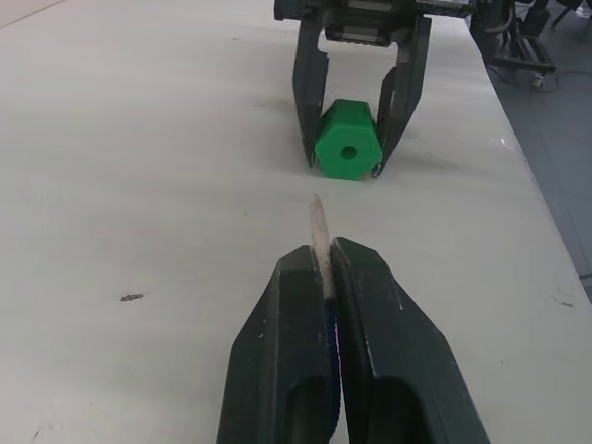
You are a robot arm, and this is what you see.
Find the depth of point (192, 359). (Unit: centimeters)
approximately 11.7 centimetres
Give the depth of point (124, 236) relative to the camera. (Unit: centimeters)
approximately 15.2 centimetres
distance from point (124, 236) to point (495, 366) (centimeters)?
approximately 13.6 centimetres
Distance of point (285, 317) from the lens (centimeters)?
approximately 6.7 centimetres
